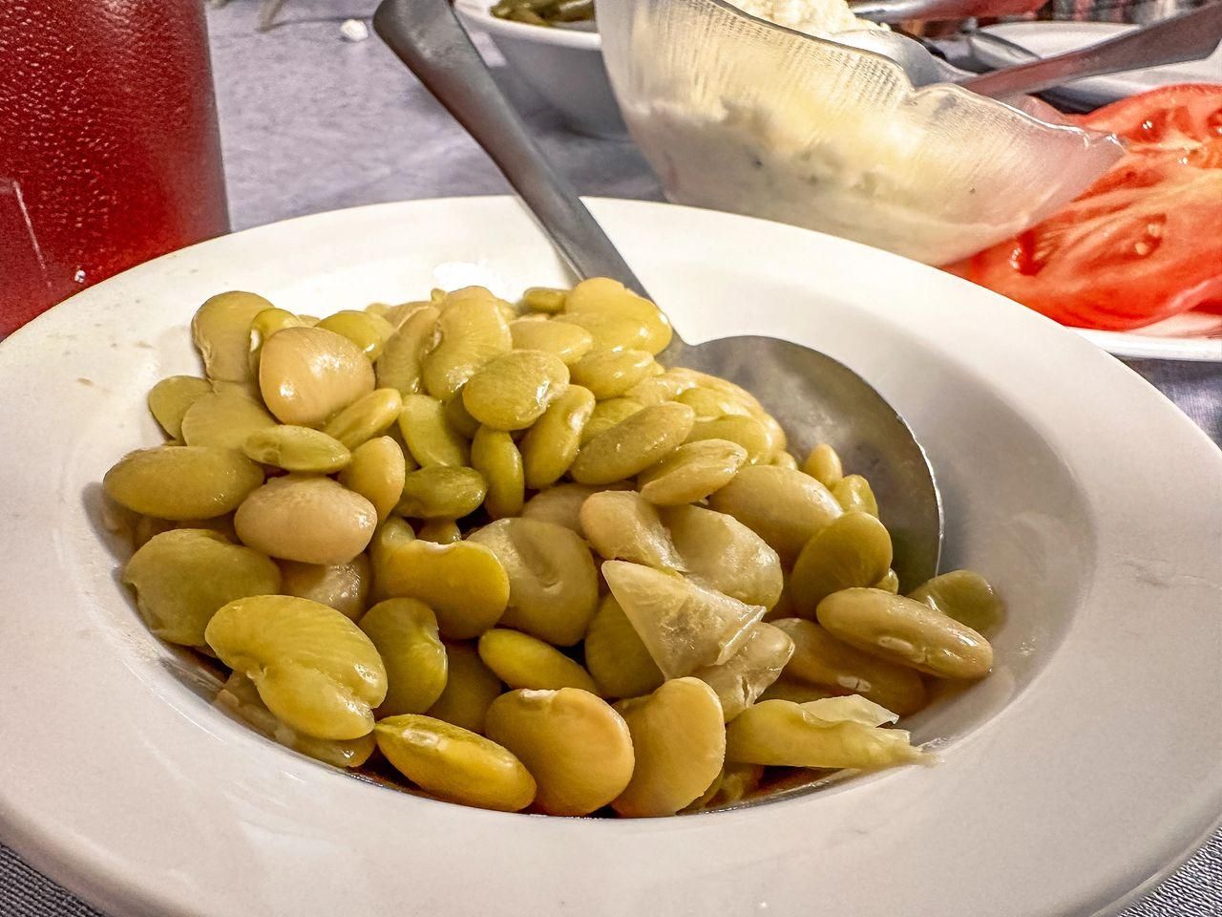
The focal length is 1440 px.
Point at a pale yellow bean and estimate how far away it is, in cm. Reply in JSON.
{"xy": [302, 663], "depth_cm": 17.3}
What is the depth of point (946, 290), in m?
0.25
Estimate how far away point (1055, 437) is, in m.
0.22
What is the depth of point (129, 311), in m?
0.23
